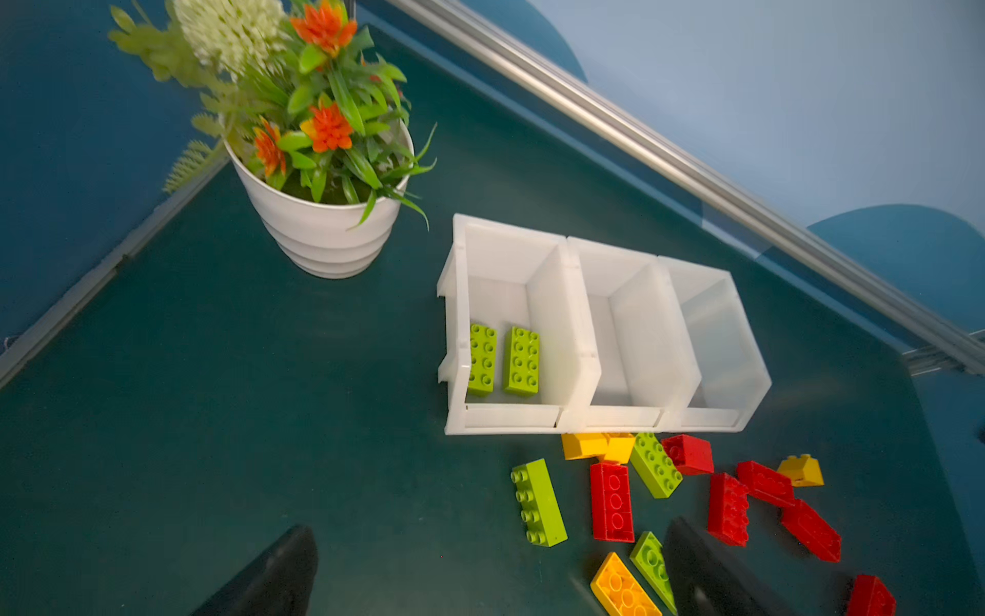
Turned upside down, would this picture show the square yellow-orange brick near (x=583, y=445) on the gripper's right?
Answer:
no
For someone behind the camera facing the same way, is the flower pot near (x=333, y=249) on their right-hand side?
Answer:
no
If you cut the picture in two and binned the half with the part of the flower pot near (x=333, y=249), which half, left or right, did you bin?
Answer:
left
